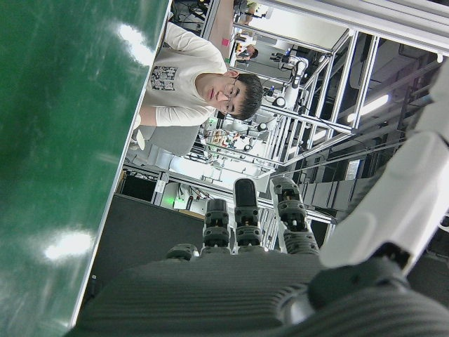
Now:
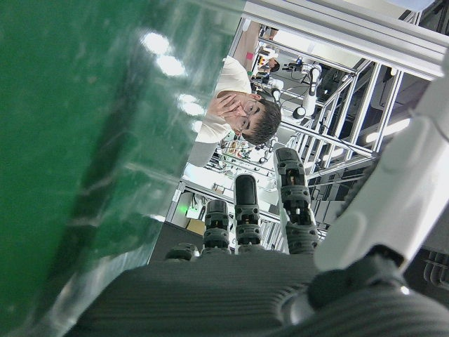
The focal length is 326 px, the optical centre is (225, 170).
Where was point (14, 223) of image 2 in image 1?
out of view
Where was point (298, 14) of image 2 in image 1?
out of view
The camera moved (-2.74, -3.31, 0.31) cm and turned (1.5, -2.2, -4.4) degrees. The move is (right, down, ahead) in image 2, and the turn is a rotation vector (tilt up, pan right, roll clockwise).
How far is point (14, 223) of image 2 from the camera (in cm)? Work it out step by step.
Match in image 1: out of view, so can't triangulate
Estimated depth ≈ 10.2 cm
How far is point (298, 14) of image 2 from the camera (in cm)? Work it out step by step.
Match in image 1: out of view, so can't triangulate
Estimated depth ≈ 49.7 cm
